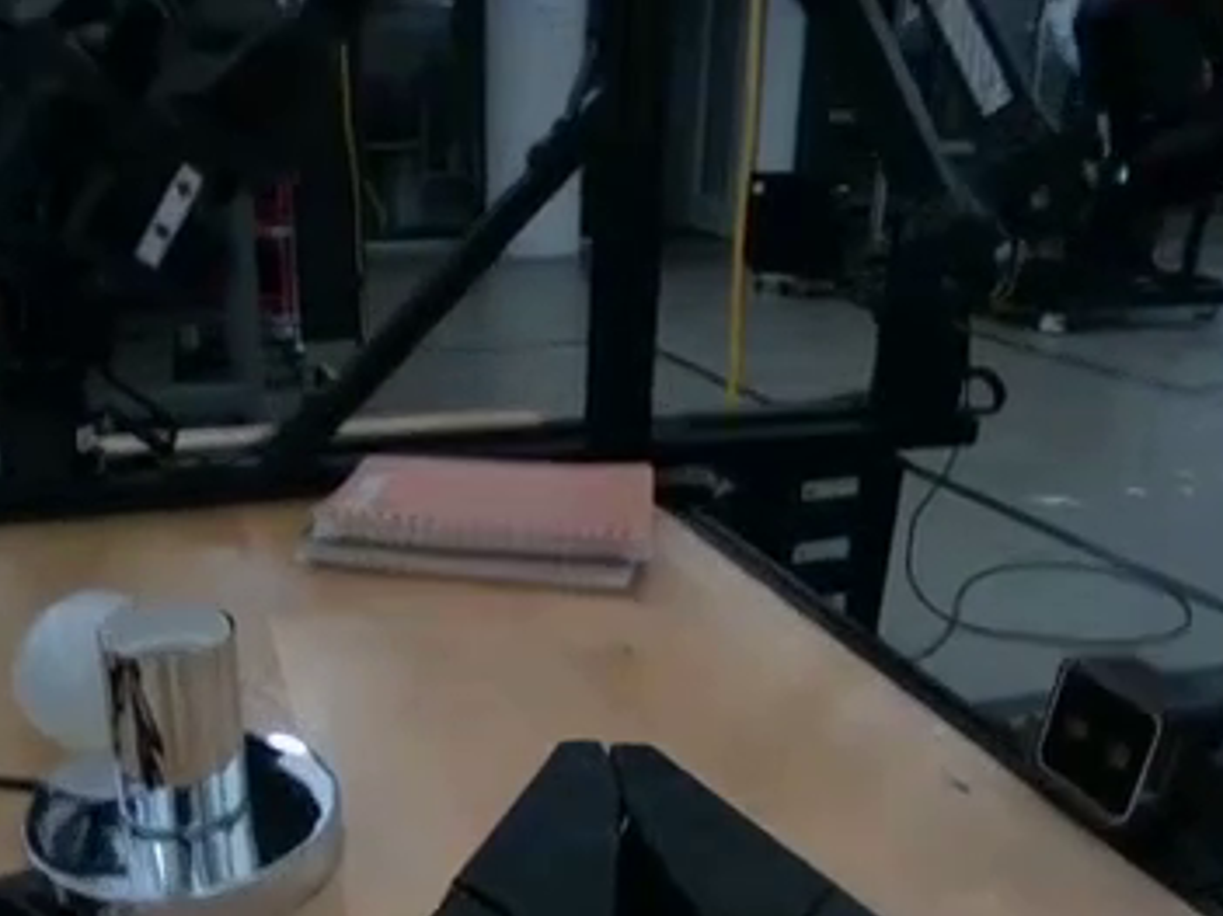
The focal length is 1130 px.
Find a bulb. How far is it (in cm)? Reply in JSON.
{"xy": [57, 660], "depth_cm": 39.9}
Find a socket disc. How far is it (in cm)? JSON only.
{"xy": [221, 882], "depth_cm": 32.6}
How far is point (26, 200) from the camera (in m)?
0.58
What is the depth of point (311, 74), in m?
0.45
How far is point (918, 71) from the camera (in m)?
0.73
